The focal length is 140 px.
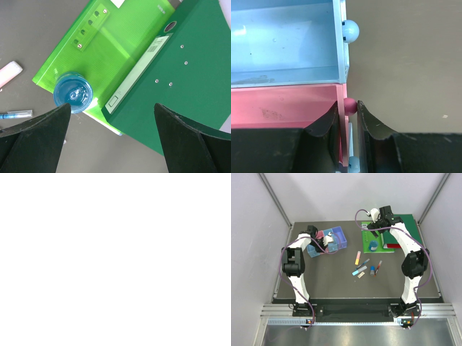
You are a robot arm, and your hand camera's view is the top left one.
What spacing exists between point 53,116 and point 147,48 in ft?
0.87

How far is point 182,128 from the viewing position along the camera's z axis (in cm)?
8.9

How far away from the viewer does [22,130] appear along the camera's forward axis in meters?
0.08

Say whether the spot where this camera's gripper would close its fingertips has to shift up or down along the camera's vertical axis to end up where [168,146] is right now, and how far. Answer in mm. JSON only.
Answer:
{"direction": "down", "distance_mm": 26}

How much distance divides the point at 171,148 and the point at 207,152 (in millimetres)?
44

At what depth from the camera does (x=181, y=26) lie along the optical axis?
0.26 m

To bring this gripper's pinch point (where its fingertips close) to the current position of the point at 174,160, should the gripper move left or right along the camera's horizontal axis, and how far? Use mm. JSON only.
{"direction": "right", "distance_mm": 46}

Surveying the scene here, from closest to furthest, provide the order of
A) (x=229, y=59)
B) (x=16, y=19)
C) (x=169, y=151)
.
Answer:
(x=169, y=151) → (x=16, y=19) → (x=229, y=59)

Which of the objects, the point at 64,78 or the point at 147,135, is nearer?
the point at 64,78

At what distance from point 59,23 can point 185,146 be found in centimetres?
29.2

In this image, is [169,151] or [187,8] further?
[187,8]

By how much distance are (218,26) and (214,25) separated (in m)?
0.01

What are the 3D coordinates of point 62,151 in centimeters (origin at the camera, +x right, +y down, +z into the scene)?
(-12.4, 15.1, 32.9)

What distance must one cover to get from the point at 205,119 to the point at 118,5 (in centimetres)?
32.3

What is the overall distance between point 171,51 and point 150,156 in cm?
30.1

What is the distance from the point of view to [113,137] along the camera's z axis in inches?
14.12

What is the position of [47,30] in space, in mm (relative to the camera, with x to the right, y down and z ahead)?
(-131, -110, 271)

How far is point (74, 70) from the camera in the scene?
0.968 ft

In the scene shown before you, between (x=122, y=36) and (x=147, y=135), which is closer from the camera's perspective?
(x=147, y=135)

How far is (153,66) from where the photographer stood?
26.1 centimetres

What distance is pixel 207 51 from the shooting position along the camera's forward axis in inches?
11.41

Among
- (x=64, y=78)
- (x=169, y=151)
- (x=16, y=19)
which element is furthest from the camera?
(x=16, y=19)

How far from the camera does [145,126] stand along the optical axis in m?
0.28

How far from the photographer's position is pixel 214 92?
324 mm

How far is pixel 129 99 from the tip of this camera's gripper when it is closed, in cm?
11.4

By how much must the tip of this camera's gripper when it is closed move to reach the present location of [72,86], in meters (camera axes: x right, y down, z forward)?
(-0.067, -0.021, 0.081)

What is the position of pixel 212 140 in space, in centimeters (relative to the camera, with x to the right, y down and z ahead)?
(4.3, 2.3, 6.2)
